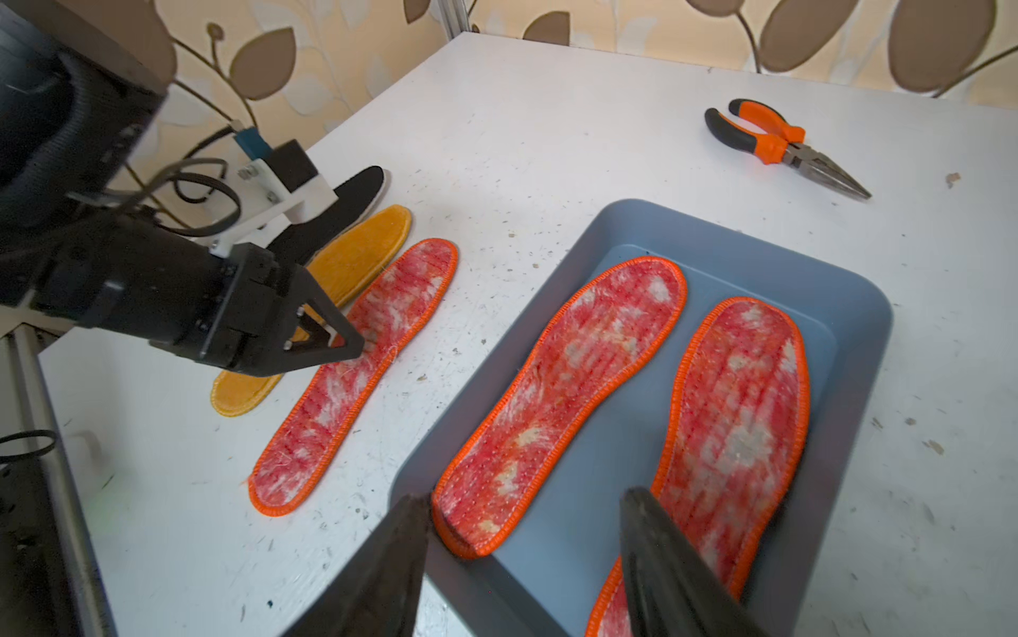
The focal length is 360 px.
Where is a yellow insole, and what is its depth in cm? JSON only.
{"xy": [348, 264], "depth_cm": 35.9}
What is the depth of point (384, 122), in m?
0.515
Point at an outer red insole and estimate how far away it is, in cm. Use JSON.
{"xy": [740, 394], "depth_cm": 21.6}
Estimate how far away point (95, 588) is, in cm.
24.3
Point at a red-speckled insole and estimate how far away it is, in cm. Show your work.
Pixel: (606, 333)
Edge pixels: (441, 537), (664, 259)
Apparent span = sqrt((664 - 441)**2 + (537 - 259)**2) = 356 px
Real span ~ 23.7 cm
Distance = focal length * real span / apparent span = 360 * 23.7 / 356 = 24.0 cm
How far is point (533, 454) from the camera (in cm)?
22.2
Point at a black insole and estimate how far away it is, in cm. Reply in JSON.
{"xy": [316, 235], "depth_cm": 40.3}
